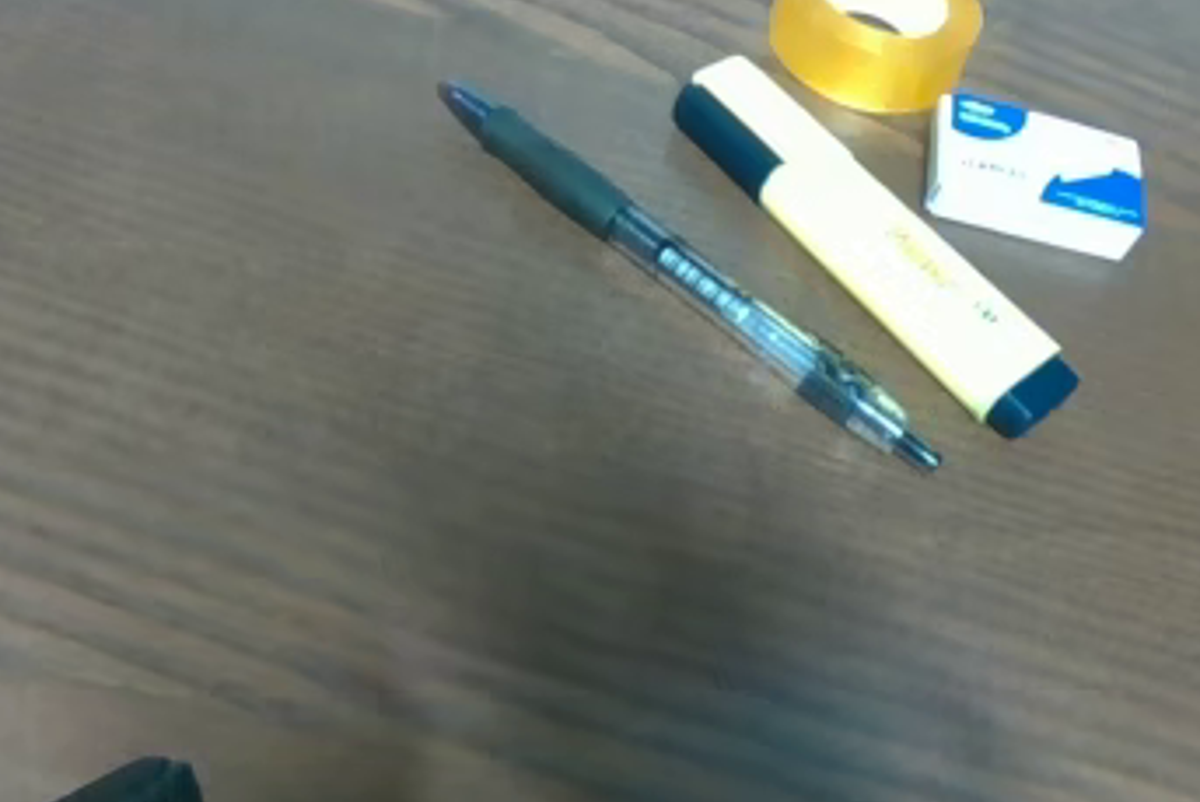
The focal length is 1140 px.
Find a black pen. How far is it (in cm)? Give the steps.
Pixel: (579, 190)
Opposite edges: (446, 85), (937, 464)
Span in pixels = sqrt((937 - 446)**2 + (464 - 85)**2) = 620 px
Real span ~ 14.4 cm
Depth = focal length * real span / span in pixels = 1140 * 14.4 / 620 = 26.5 cm
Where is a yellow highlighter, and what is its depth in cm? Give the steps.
Pixel: (904, 271)
Opposite edges: (699, 70), (1049, 412)
Span in pixels = sqrt((1049 - 699)**2 + (412 - 70)**2) = 489 px
Real span ~ 11.6 cm
Depth = focal length * real span / span in pixels = 1140 * 11.6 / 489 = 27.0 cm
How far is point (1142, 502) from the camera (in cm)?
25.1
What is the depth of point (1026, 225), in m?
0.283
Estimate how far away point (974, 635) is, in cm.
22.4
